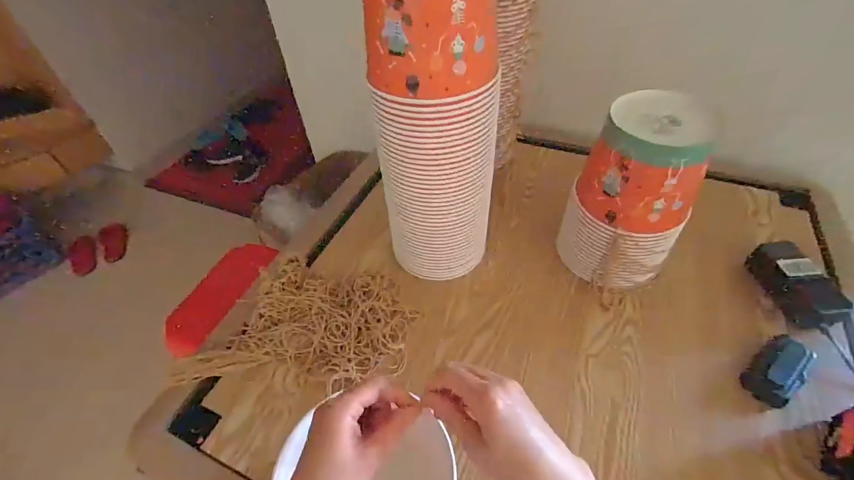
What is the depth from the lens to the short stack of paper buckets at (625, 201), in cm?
56.5
